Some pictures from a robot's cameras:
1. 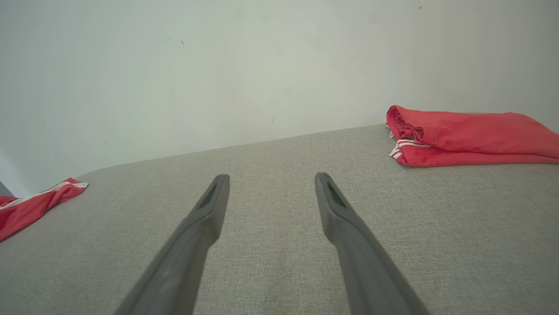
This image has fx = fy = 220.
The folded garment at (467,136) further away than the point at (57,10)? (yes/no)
no
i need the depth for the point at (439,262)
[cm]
17.2 cm
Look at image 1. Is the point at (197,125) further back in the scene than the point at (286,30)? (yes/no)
yes
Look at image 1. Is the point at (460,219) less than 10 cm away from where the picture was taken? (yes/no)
no
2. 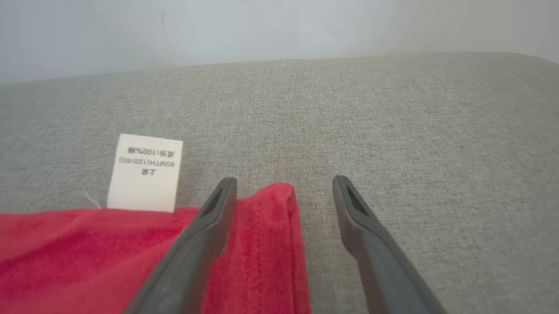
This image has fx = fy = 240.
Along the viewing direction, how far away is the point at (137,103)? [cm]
16.8 cm
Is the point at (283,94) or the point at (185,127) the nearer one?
the point at (185,127)
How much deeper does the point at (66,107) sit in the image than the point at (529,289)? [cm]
9.3 cm
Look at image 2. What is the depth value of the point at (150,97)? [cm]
17.2 cm
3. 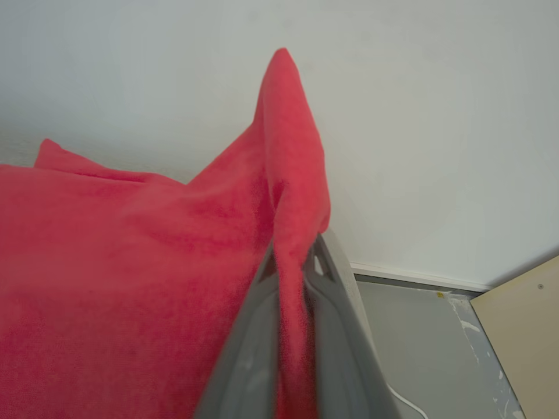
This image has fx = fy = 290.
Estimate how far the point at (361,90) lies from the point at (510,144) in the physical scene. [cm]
26.4 cm
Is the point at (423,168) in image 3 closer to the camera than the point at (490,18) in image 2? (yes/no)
no
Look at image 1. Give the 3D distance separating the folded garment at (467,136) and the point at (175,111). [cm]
68.3 cm
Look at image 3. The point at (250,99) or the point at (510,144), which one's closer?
the point at (250,99)
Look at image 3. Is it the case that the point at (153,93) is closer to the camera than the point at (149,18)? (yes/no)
no
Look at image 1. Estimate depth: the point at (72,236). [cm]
30.0 cm
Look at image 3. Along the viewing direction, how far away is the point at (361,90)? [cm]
34.4 cm
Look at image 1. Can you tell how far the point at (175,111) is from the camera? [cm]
63.8 cm
